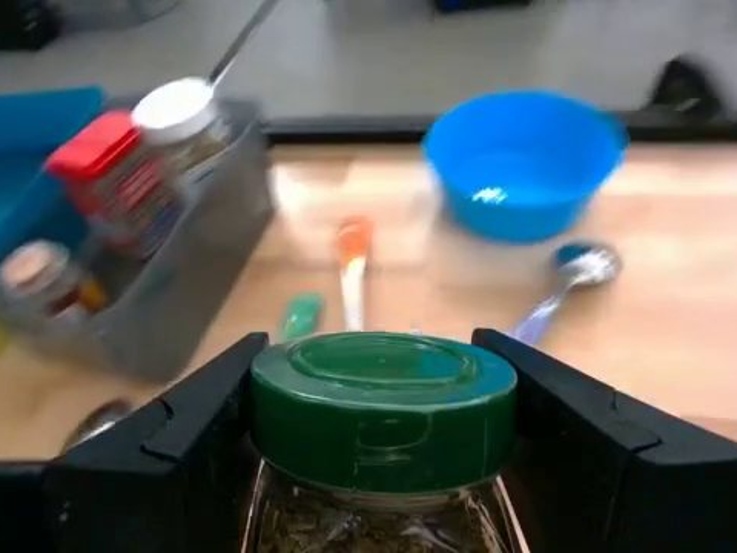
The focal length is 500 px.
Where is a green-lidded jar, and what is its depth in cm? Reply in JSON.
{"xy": [383, 413], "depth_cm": 6.9}
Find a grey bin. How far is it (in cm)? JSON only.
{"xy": [137, 340], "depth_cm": 26.3}
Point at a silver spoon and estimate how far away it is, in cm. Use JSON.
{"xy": [587, 261], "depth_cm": 30.6}
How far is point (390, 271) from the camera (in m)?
0.340
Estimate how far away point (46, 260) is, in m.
0.303
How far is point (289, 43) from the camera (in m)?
2.547
